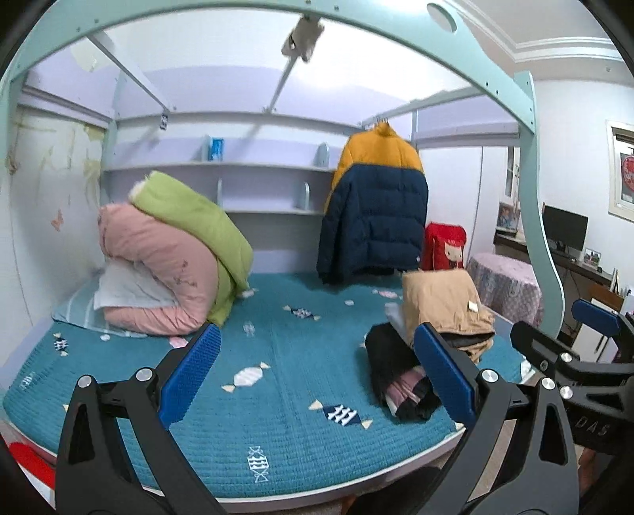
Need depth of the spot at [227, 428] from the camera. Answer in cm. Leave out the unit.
43.1
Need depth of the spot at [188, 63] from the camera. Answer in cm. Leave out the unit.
90.2
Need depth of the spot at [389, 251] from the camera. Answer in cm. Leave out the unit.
120.1
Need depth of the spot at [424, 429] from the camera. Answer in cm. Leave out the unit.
44.9
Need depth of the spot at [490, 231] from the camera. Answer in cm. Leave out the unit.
170.7
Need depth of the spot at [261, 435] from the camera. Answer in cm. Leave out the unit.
42.9
